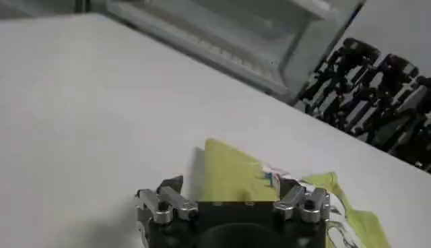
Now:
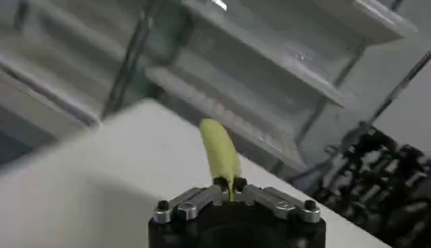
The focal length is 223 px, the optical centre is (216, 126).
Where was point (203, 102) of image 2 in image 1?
[173, 32]
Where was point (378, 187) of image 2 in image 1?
[363, 103]
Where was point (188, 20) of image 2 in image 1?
out of view
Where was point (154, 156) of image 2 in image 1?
[94, 51]
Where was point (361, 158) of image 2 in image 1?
[346, 76]
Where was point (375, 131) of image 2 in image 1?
[358, 44]
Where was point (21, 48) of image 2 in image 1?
out of view
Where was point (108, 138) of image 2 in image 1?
[35, 31]
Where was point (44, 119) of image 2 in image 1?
hidden
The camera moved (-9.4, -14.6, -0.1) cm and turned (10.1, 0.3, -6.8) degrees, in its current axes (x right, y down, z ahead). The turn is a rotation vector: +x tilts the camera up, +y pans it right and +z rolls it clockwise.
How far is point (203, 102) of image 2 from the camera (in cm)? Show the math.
Same point in image 1: (173, 32)
Lens distortion: small
With the camera's turn undone = (173, 32) rotated by (-10.1, -0.3, 6.8) degrees = (183, 71)
Disparity in y = 71 - 102 = -31 px
Pixels from centre = 71 - 126 = -55 px
Depth = (focal length × move down - pixels from centre × move ahead) / disparity = (223 × (-14.6) - (-55) × (-0.1)) / (-31) = (-3255.8 - 5.5) / (-31) = -3261.3 / (-31) = 105.2 cm
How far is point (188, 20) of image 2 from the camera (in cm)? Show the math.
Same point in image 1: out of view, so can't triangulate
Estimated depth ≈ 124.7 cm
